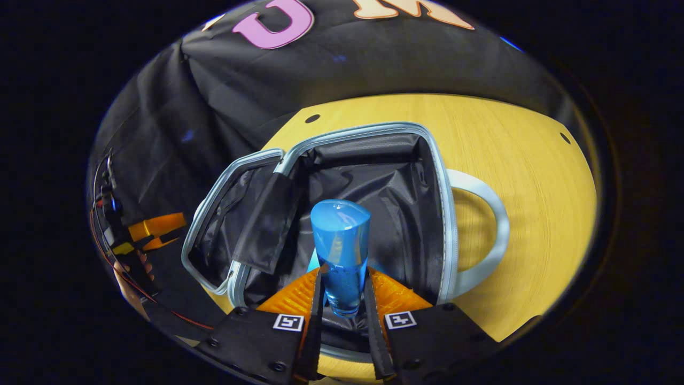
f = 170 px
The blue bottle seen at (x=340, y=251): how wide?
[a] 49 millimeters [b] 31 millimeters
b
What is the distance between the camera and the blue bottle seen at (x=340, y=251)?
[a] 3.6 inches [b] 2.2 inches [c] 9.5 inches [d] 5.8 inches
a
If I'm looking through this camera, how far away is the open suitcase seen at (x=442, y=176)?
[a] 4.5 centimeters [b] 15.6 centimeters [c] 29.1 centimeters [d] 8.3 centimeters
b
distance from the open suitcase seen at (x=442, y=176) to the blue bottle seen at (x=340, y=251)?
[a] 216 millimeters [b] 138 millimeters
b
